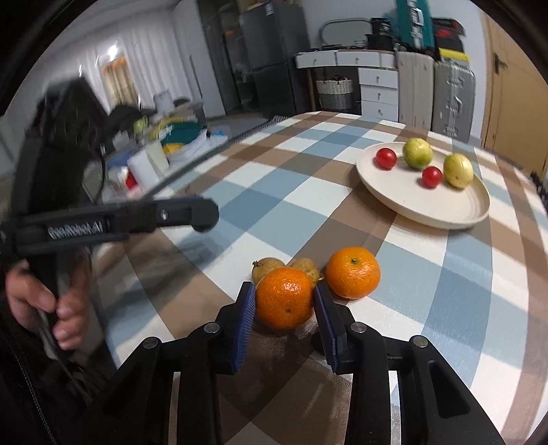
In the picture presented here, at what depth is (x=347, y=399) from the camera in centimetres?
10.3

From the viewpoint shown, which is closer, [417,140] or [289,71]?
[417,140]

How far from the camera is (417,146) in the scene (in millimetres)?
240

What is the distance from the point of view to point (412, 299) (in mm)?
144

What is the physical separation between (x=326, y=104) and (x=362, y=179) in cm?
198.3

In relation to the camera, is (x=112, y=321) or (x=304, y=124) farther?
(x=304, y=124)

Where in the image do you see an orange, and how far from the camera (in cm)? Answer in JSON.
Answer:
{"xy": [285, 297], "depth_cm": 11.2}

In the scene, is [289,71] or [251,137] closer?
[251,137]

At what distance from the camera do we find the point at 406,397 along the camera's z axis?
4.9 cm

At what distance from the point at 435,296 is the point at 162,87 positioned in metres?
3.884

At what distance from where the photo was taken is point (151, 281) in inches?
7.85

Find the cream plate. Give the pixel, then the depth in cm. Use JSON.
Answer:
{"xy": [445, 212], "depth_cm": 20.2}

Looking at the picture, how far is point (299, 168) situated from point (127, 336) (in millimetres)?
322

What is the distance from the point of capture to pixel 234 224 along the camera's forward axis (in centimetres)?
24.5

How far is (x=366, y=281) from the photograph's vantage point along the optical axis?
13.8cm

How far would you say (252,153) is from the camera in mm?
393

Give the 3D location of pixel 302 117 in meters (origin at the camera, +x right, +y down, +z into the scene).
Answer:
(0.056, -0.348, 0.541)

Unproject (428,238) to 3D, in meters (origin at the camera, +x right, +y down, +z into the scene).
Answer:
(0.152, 0.001, 0.183)

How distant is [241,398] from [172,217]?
0.455ft
